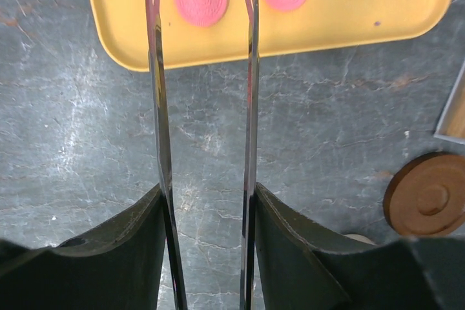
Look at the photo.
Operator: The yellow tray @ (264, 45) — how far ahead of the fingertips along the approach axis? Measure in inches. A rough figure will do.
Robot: I'd say 6 inches.
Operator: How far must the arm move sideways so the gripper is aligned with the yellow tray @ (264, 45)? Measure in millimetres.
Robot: Maybe 49 millimetres to the right.
